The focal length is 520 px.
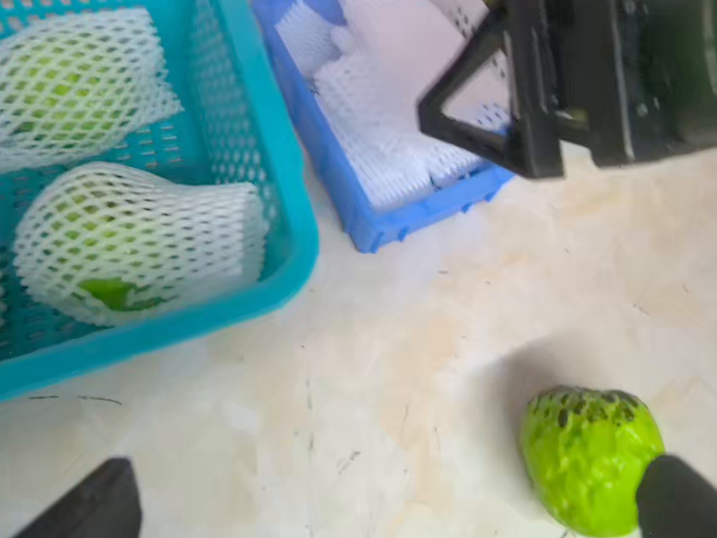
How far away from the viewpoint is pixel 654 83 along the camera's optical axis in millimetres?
158

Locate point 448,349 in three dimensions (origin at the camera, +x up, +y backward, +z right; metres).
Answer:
(-0.047, -0.347, 0.060)

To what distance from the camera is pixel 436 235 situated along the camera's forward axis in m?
0.376

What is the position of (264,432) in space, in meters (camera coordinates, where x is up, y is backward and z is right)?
(-0.084, -0.311, -0.052)

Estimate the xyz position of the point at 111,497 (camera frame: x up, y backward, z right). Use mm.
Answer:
(-35, -96, -41)

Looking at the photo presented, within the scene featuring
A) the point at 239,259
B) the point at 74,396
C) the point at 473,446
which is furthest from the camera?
the point at 473,446

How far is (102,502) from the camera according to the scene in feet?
0.306

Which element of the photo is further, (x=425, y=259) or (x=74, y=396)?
(x=425, y=259)

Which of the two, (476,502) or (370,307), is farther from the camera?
(370,307)

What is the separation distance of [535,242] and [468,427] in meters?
0.139

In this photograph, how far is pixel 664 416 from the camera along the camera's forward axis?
35.5 cm

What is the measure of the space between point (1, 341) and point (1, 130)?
108 millimetres

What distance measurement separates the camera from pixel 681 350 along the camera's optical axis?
376 mm

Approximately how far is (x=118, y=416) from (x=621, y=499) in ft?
0.872

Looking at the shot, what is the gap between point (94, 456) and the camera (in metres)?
0.294

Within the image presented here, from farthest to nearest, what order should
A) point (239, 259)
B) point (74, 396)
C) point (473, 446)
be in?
point (473, 446), point (74, 396), point (239, 259)

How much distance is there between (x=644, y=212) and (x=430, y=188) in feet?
0.665

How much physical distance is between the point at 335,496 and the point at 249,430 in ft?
0.191

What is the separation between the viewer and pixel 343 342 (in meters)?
0.337

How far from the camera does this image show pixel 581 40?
159mm

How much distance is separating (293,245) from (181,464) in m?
0.137

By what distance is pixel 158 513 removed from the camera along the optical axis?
0.290 meters

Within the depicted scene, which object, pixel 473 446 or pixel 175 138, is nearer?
pixel 473 446
